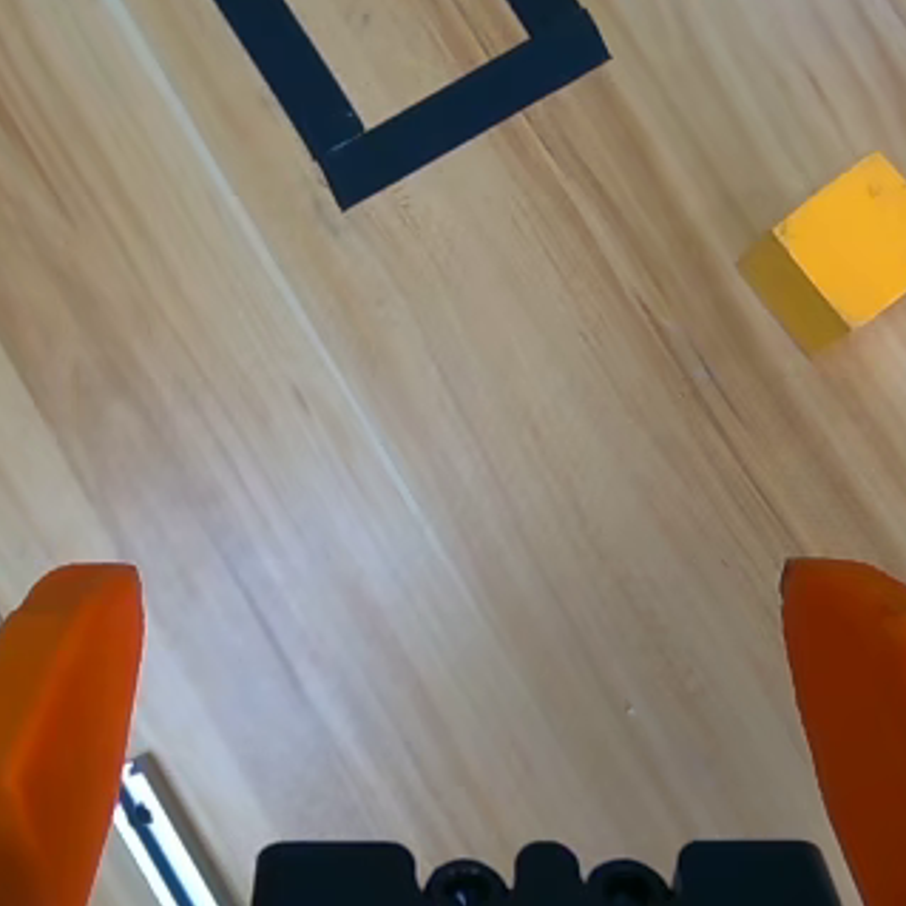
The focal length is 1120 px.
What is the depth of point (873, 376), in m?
0.356
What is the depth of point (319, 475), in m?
0.361
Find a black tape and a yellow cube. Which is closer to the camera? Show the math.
Black tape: at (359, 160), depth ~ 36.6 cm
Yellow cube: at (864, 242), depth ~ 32.0 cm
Comparison: 32.0 < 36.6
Closer: yellow cube
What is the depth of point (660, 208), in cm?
36.2
